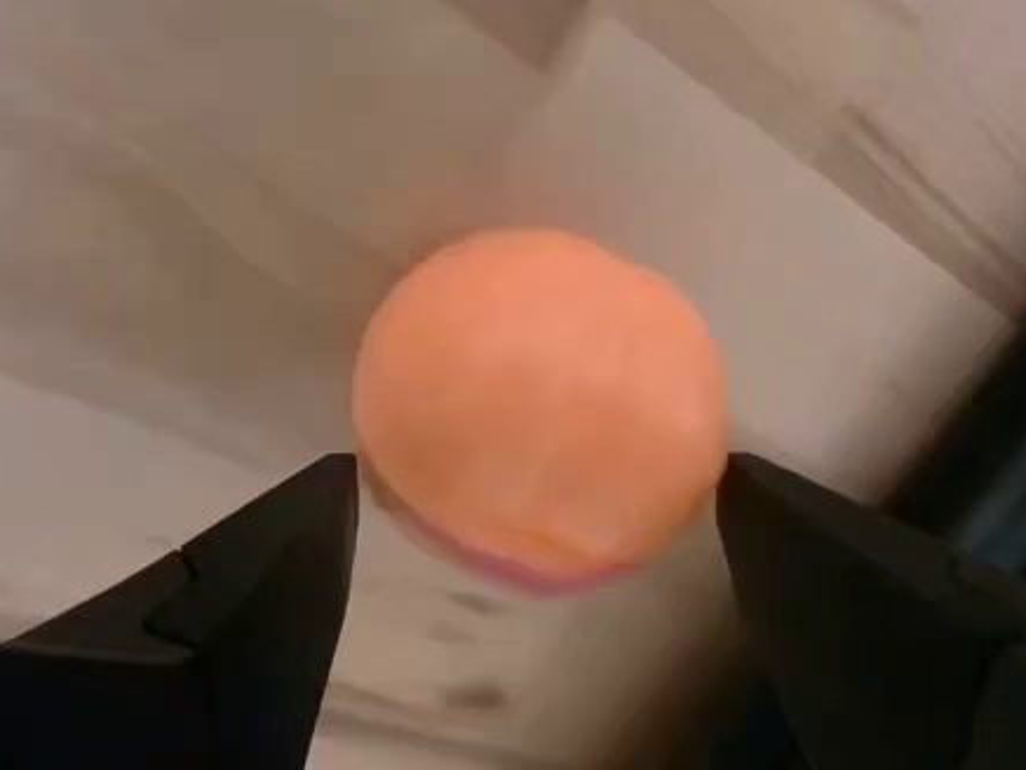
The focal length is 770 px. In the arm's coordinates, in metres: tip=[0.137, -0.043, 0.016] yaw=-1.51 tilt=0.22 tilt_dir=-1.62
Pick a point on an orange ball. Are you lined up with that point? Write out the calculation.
Orange ball: at (543, 402)
Spot straight below the gripper: (552, 484)
Offset right in the picture ≈ -0.008 m
Offset up in the picture ≈ 0.023 m
Picture right, in the arm's axes = (cos(yaw), sin(yaw)) = (cos(-1.51), sin(-1.51)) = (0.061, -0.998)
Picture up, in the arm's axes = (-sin(yaw), cos(yaw)) = (0.998, 0.061)
Move = offset right * picture right + offset up * picture up = -0.008 * (0.061, -0.998) + 0.023 * (0.998, 0.061) = (0.022, 0.009) m
Goal = tip + move = (0.137, -0.043) + (0.022, 0.009) = (0.159, -0.034) m
Distance to move = sqrt(0.022^2 + 0.009^2) = 0.024 m
Lined up (within 0.02 m)? 0.024 >= 0.02, so no
